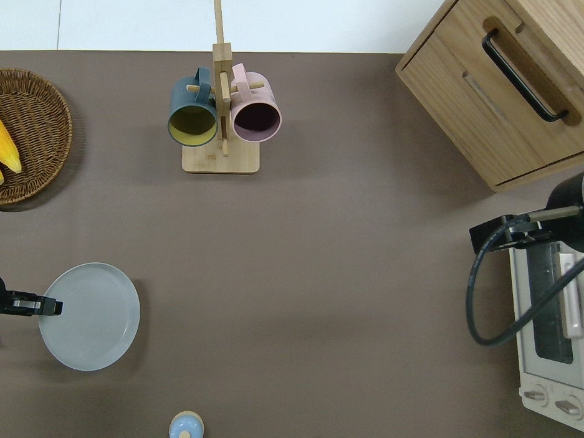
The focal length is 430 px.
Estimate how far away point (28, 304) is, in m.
0.62
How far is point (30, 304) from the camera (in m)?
0.62
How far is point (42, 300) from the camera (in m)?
0.63
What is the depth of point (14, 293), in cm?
63.6
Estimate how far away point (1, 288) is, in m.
0.60
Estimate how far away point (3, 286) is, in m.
0.61
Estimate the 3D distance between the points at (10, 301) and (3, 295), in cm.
1.4
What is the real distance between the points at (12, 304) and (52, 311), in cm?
10.1
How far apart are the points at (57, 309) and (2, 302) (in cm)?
11.9
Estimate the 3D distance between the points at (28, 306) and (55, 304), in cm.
8.3
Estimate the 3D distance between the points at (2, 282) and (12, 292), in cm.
3.1
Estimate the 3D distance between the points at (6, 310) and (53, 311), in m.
0.08
